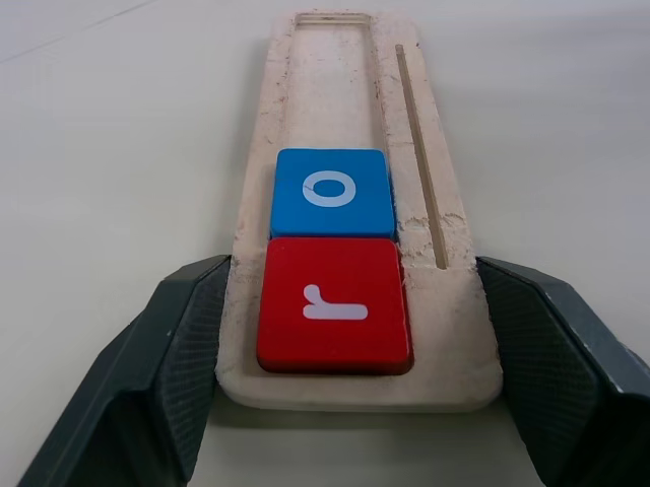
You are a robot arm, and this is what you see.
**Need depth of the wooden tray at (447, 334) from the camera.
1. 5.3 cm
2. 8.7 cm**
2.

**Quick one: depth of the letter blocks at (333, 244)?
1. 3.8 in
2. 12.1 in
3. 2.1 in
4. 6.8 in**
1.

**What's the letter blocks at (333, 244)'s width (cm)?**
3.1 cm

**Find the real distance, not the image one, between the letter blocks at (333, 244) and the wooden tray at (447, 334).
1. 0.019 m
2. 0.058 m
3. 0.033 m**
3.

